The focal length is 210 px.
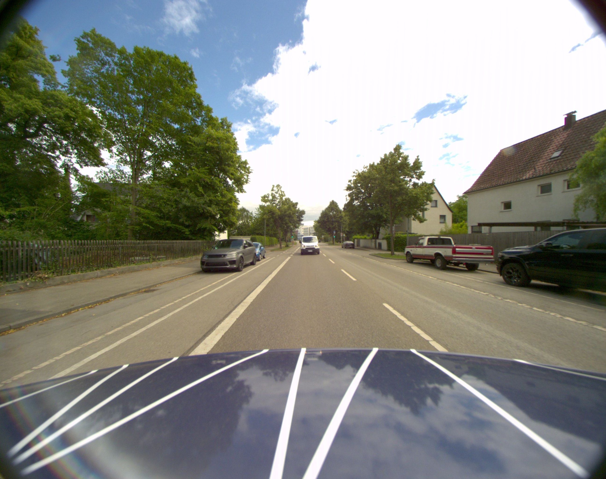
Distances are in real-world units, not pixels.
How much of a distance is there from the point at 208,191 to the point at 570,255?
19.2 meters

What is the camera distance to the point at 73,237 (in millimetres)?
17224

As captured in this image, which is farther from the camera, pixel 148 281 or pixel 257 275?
pixel 257 275

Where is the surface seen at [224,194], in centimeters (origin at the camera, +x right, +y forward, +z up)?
(-648, 1735, 384)

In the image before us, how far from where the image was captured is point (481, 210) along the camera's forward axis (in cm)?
2004

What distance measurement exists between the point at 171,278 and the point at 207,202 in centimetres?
790

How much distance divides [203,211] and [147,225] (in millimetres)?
4794

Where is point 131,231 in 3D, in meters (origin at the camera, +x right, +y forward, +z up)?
(-12.40, 15.29, 0.77)

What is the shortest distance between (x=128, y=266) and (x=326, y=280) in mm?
9025

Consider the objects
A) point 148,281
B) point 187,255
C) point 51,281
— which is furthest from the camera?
point 187,255

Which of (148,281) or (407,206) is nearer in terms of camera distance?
(148,281)

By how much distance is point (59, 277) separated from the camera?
7061 mm

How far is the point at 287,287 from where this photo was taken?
7.72 m

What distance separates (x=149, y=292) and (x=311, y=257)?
13490 mm

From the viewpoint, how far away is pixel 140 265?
10.5m

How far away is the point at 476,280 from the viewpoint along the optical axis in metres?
8.98

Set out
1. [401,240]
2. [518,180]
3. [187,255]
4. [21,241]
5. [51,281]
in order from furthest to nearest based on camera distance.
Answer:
[401,240] → [518,180] → [187,255] → [51,281] → [21,241]

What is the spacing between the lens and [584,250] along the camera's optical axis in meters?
5.55

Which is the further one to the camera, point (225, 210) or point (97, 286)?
point (225, 210)

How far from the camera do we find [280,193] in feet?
117

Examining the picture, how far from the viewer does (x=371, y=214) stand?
35.0 meters

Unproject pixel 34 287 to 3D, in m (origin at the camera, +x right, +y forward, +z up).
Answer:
(-7.96, 6.26, -1.35)

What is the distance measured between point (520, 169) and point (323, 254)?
1853 cm
